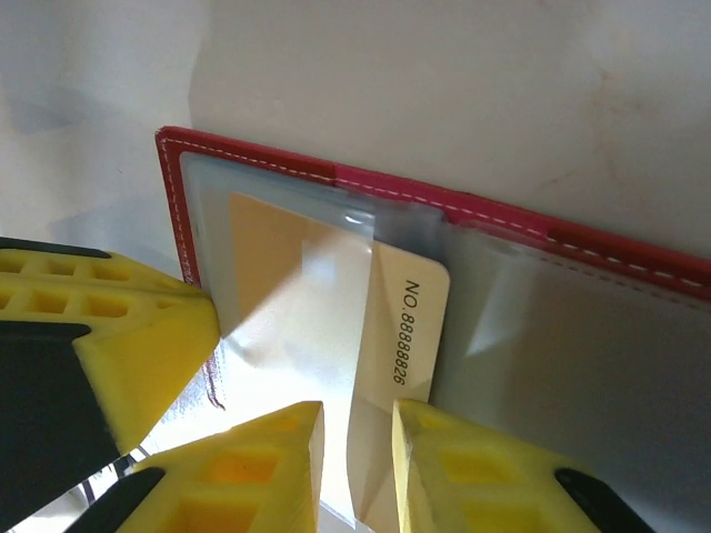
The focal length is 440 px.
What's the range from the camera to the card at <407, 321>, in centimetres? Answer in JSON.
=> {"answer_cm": 8.5}
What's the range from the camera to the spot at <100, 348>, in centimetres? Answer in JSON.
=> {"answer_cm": 9.5}
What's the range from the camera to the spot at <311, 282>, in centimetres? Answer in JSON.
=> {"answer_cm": 9.5}
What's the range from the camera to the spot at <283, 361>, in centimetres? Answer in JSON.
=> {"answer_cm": 11.3}
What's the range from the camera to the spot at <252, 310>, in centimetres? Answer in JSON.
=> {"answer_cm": 11.3}
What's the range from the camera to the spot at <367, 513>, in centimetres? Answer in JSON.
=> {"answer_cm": 11.9}
